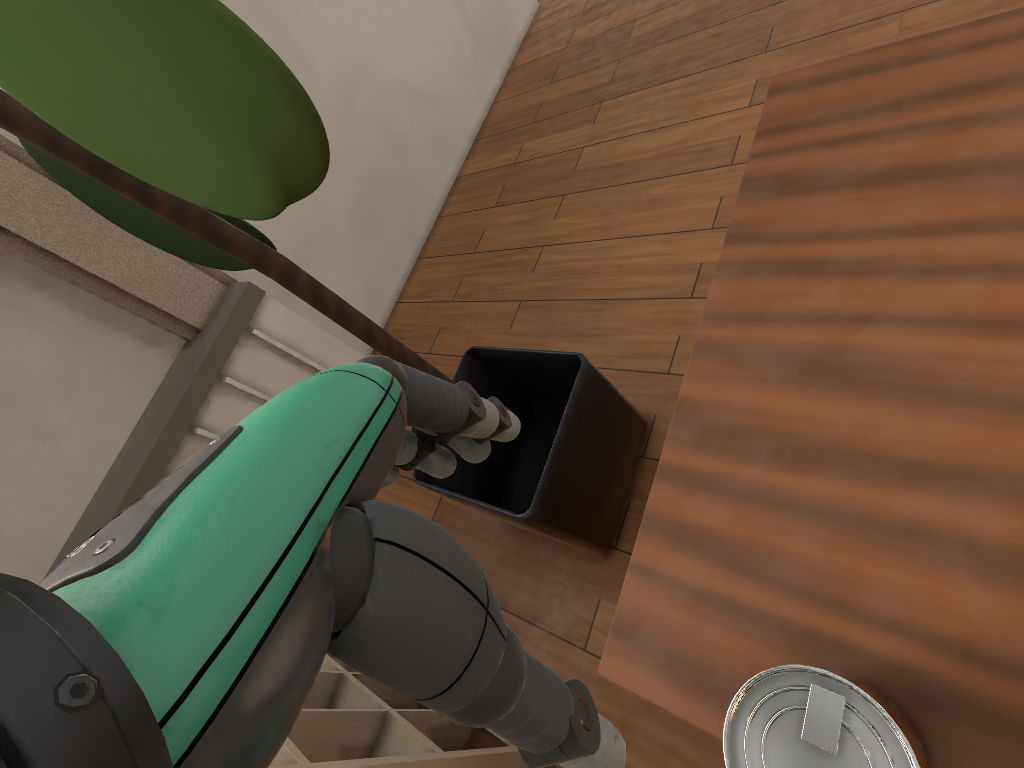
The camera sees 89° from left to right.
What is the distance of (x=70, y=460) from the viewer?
1569 mm

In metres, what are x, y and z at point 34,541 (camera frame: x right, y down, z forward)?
(-1.386, 0.457, 1.525)

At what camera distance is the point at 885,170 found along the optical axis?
0.474m

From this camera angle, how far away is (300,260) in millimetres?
2038

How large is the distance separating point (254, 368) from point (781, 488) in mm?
1636

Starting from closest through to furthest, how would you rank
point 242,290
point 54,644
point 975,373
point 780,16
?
1. point 54,644
2. point 975,373
3. point 242,290
4. point 780,16

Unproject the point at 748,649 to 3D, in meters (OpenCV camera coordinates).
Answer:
(0.168, 0.188, 0.373)

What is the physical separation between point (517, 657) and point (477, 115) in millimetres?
2907

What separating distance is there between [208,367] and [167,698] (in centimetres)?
171.3

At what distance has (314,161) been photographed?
42.9 centimetres

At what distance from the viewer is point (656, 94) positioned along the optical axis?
1976 mm

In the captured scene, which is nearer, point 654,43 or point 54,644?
point 54,644

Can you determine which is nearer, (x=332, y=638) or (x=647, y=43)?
(x=332, y=638)

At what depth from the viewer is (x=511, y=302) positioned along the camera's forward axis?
1.922 metres

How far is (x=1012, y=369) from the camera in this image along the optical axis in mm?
358

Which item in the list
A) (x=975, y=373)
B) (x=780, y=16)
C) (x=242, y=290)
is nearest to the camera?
(x=975, y=373)

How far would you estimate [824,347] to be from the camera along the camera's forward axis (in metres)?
0.436

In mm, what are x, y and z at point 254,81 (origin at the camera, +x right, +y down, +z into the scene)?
(-171, -201, 348)

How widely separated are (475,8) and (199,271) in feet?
6.367

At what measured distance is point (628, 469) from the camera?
1317 millimetres

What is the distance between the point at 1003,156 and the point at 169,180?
0.741m

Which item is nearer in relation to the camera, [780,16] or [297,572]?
[297,572]

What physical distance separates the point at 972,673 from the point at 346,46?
252.4 cm
